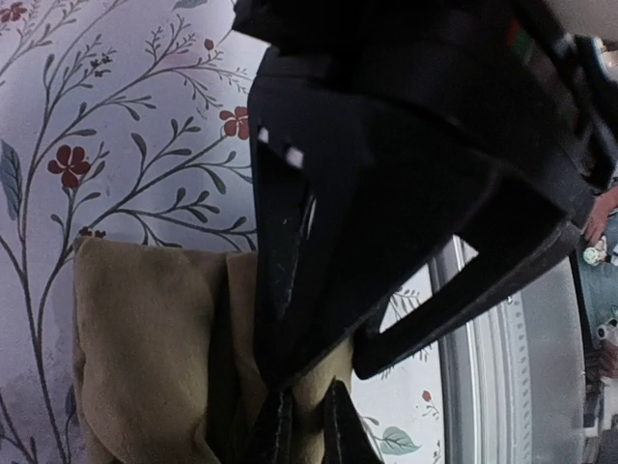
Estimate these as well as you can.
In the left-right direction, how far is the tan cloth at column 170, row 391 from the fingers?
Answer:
left 3.5 centimetres
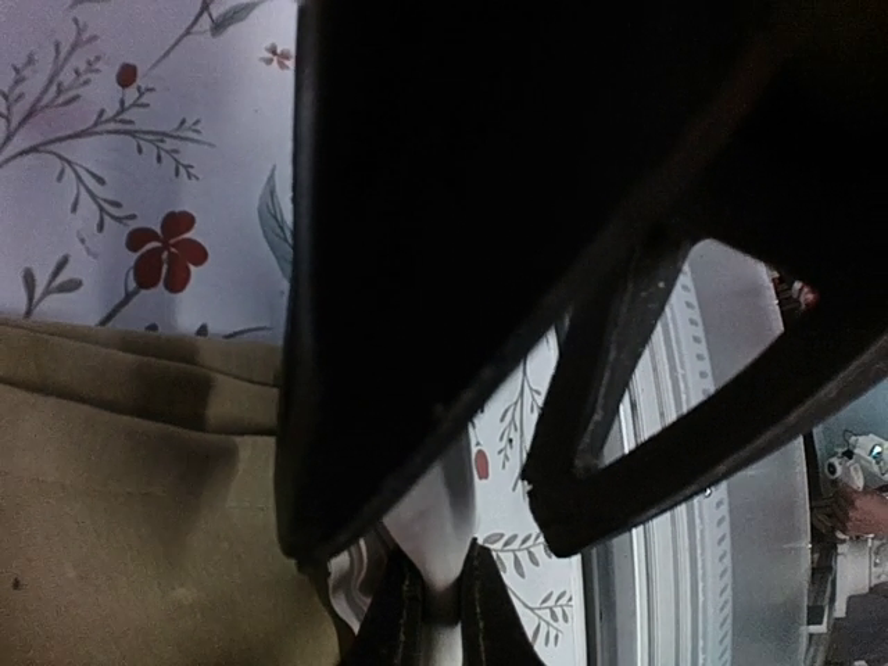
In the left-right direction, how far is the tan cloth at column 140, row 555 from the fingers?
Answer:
left 5.1 centimetres
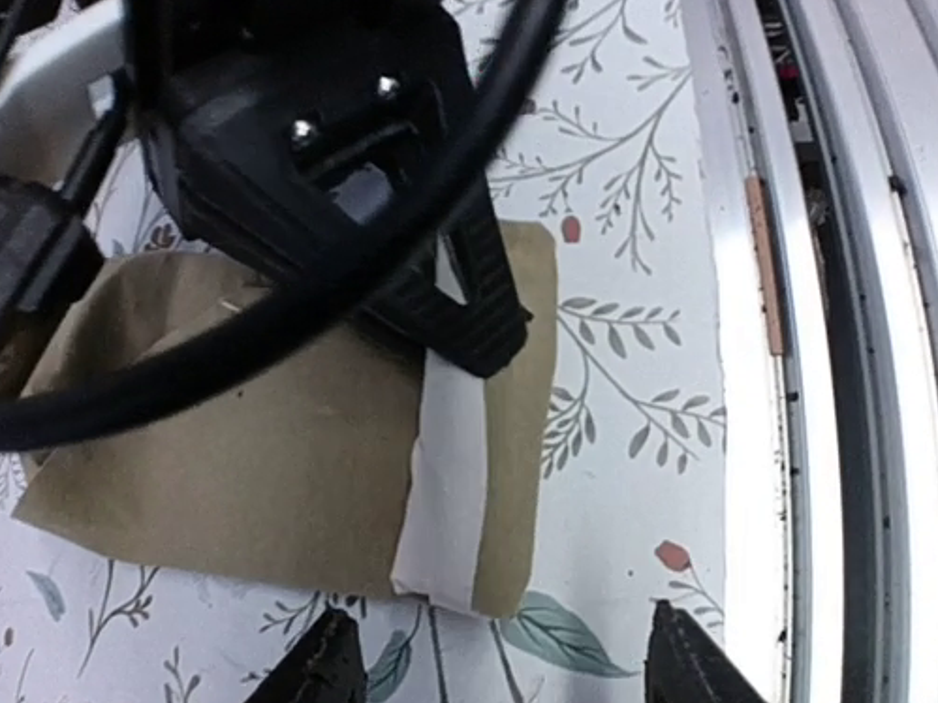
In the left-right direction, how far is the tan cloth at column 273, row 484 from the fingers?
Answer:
left 6.1 centimetres
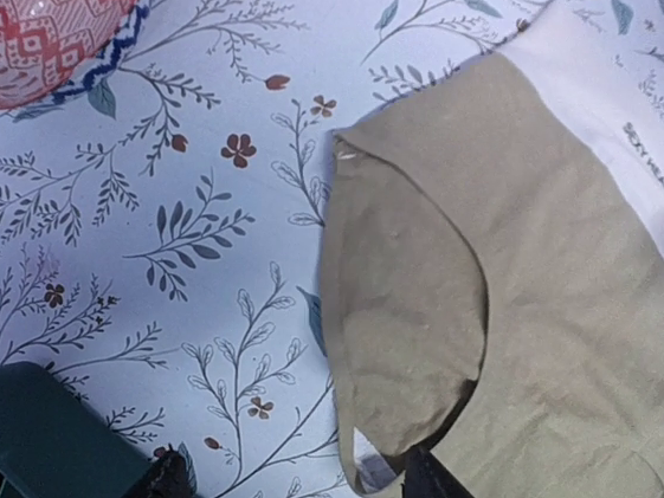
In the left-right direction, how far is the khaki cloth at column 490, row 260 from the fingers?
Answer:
right 9.2 centimetres
